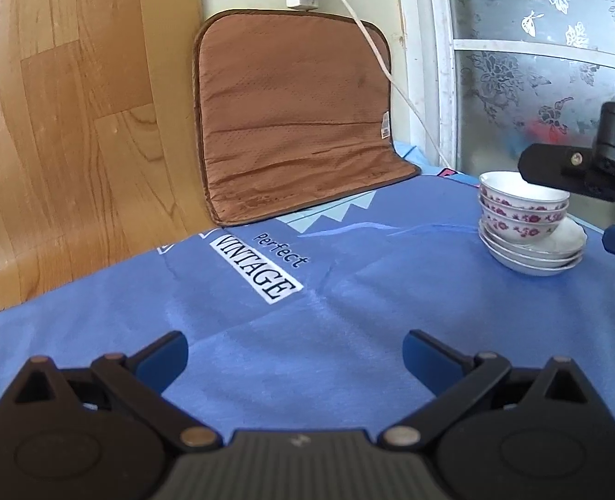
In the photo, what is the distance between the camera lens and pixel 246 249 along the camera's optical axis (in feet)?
1.27

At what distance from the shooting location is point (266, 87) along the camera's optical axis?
472mm

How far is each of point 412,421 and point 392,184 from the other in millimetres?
501

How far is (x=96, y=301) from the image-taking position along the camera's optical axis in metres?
0.32

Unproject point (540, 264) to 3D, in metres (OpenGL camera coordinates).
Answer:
(0.206, -0.013, -0.254)

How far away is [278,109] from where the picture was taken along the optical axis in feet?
1.63

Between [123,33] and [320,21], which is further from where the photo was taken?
[320,21]

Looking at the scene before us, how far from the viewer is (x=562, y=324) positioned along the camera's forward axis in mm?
215

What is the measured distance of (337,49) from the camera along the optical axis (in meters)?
0.50

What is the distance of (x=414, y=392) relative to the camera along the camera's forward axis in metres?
0.19

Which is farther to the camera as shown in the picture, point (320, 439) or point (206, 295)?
point (206, 295)

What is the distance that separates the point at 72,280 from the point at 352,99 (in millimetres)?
531

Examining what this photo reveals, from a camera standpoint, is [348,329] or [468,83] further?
[468,83]

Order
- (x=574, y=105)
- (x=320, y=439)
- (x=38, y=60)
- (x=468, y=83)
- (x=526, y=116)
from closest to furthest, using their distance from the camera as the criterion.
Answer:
(x=320, y=439), (x=38, y=60), (x=574, y=105), (x=526, y=116), (x=468, y=83)

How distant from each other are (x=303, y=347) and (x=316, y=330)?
0.065ft

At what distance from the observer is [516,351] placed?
204mm

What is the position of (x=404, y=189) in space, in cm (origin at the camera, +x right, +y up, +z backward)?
(14.9, 9.4, -51.0)

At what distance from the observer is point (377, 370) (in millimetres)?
211

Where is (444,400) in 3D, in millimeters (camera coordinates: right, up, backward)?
(32, -35, -70)

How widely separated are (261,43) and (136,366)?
484 millimetres

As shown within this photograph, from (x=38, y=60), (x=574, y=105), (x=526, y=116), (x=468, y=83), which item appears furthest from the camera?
(x=468, y=83)

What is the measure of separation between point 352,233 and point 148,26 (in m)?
0.39

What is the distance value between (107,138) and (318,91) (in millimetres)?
333
